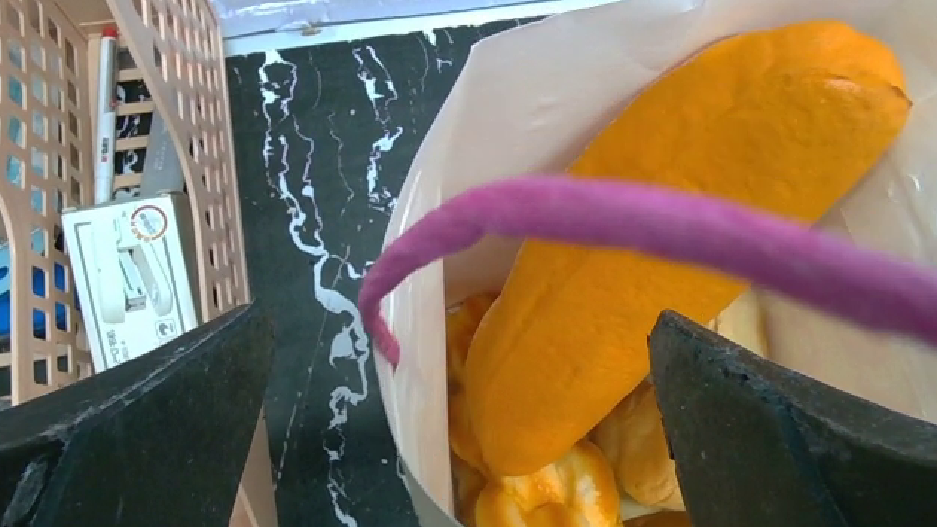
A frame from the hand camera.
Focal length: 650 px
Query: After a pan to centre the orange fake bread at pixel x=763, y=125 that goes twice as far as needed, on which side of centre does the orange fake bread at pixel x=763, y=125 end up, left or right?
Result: left
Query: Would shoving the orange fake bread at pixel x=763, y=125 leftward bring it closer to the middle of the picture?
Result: yes
